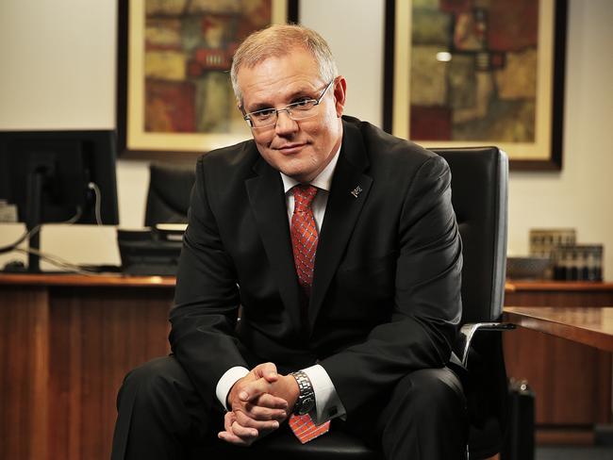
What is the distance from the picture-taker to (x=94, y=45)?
4.75m

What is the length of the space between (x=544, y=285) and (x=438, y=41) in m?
1.61

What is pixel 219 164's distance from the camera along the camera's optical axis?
2076 millimetres

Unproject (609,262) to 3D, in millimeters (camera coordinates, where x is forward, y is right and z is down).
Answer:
(4840, 1760, 189)

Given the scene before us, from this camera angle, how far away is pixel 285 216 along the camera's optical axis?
6.37 feet

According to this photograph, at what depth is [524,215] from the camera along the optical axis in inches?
189

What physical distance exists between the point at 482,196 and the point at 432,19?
2.83m

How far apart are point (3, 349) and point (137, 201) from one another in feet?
6.18

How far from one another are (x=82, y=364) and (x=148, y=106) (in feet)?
6.75

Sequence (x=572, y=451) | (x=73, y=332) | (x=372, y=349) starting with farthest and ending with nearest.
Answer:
1. (x=572, y=451)
2. (x=73, y=332)
3. (x=372, y=349)

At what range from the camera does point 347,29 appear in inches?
188

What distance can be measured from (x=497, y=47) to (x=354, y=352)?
11.4ft

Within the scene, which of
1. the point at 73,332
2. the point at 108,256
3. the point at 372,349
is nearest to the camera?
the point at 372,349

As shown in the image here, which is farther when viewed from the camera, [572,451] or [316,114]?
[572,451]

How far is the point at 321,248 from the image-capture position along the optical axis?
1.89 m

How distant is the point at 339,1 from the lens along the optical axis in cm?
477

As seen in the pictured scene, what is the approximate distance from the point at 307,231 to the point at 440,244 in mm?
308

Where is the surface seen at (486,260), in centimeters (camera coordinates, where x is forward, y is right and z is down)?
(217, 47, 8)

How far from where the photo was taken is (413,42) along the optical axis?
188 inches

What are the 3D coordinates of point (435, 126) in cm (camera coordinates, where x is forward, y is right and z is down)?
(480, 74, -59)

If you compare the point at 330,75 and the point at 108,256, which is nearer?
the point at 330,75

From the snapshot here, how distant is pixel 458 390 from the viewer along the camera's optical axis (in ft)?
5.38

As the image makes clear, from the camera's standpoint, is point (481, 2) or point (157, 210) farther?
point (481, 2)
